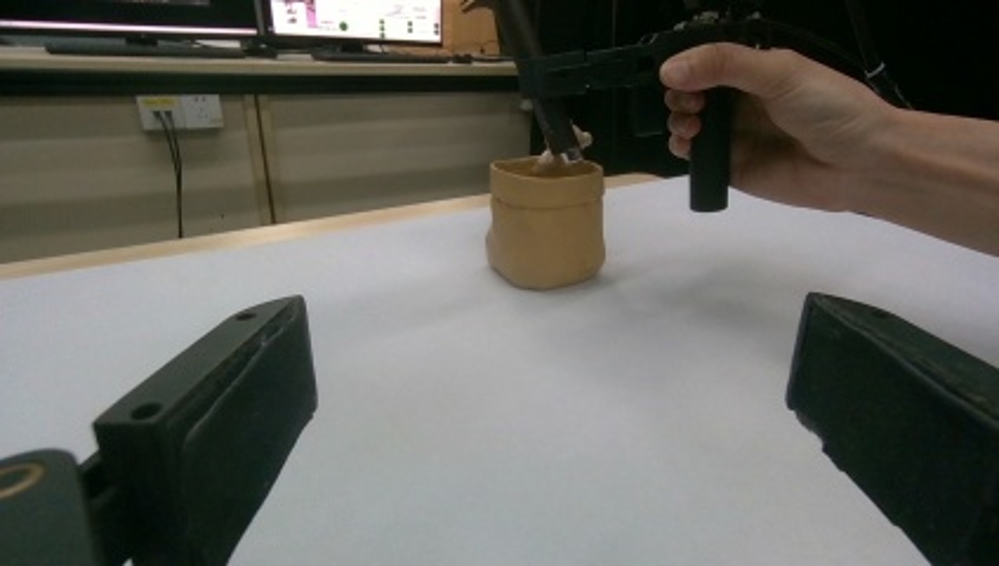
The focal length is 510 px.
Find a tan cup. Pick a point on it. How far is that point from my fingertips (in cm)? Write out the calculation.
Where the fingertips would meet: at (543, 317), depth ~ 11.4 cm
Tan cup: at (545, 253), depth ~ 33.4 cm
Forward = object depth - fingertip depth = 33.4 - 11.4 = 22.0 cm
Right of the fingertips ~ 2.0 cm
Down from the fingertips ~ -2.7 cm
Distance = sqrt(forward**2 + right**2 + down**2) = sqrt(22.0**2 + 2.0**2 + (-2.7)**2) = 22.3 cm
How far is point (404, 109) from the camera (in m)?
1.568
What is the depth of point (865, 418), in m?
0.073
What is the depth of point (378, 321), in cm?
30.1
